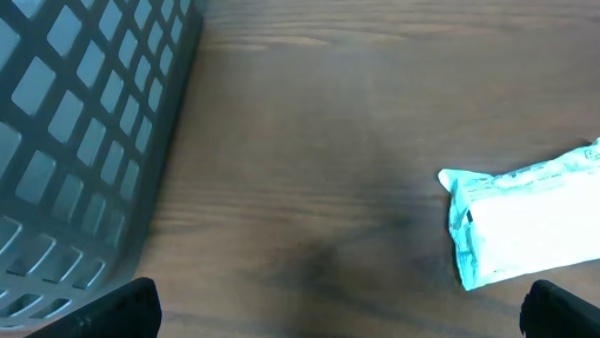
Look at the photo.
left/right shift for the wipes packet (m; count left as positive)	-0.128
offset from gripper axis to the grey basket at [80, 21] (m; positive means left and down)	0.135, -0.052
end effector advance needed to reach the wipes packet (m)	0.129
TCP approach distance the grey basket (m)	0.141
